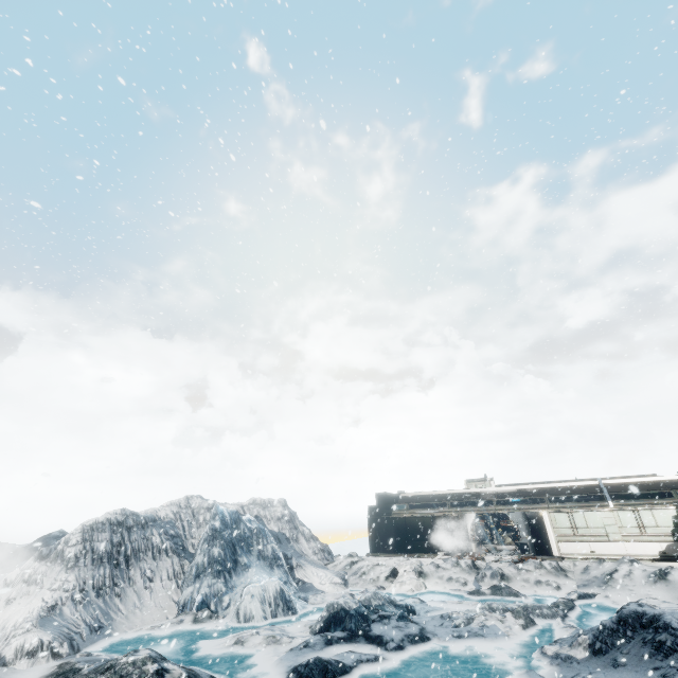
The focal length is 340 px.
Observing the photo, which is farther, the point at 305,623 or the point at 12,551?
the point at 12,551

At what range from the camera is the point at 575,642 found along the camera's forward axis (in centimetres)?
1081

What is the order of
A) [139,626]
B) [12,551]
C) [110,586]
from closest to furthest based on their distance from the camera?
1. [139,626]
2. [110,586]
3. [12,551]

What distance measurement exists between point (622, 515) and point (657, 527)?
1.65 meters

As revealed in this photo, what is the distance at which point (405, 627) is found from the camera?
13.3 meters

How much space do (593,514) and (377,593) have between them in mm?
16608

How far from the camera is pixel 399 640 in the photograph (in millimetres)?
12578

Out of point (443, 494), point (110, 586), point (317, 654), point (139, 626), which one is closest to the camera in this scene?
point (317, 654)

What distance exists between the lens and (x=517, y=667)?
10.7 metres

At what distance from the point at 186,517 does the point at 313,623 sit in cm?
1387

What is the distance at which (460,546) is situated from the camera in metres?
26.0

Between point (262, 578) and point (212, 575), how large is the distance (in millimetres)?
2808

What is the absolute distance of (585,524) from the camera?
22.5 meters

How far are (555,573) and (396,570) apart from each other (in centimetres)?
947

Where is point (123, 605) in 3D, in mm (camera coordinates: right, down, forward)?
(-10781, 13324, 16953)

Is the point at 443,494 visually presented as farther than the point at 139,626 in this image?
Yes

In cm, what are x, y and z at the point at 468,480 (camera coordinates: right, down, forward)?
(1236, 1347, 3228)

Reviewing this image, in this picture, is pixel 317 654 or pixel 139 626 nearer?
pixel 317 654

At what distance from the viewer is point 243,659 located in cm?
1248

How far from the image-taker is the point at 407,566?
22953 mm

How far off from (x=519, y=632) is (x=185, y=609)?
15.8 metres

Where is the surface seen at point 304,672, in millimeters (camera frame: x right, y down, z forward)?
(-1053, 10189, 10367)

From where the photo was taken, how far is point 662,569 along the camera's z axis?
17562mm
